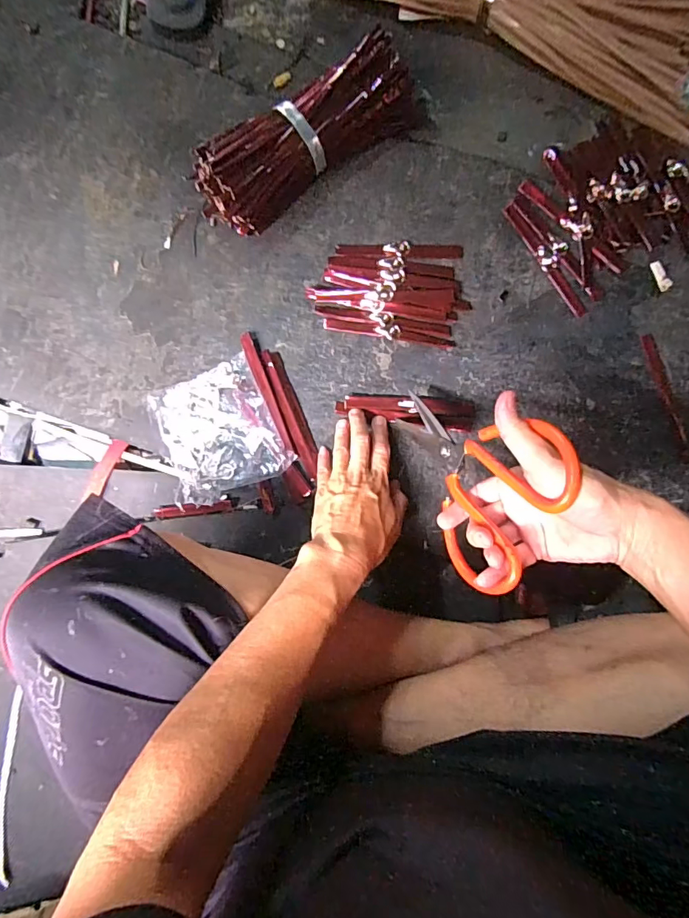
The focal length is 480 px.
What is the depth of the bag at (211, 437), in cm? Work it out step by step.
Endpoints: (199, 374), (252, 486)
True size ~ 13.4 cm
Size in the image = sqrt((252 - 199)**2 + (486 - 374)**2) = 124 px
Depth = focal length * true size / size in the image = 480 * 13.4 / 124 = 51.9 cm
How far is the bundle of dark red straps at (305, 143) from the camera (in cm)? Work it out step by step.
Endpoints: (204, 209), (409, 71)
True size ~ 26.9 cm
Size in the image = sqrt((409 - 204)**2 + (209 - 71)**2) = 247 px
Depth = focal length * true size / size in the image = 480 * 26.9 / 247 = 52.3 cm
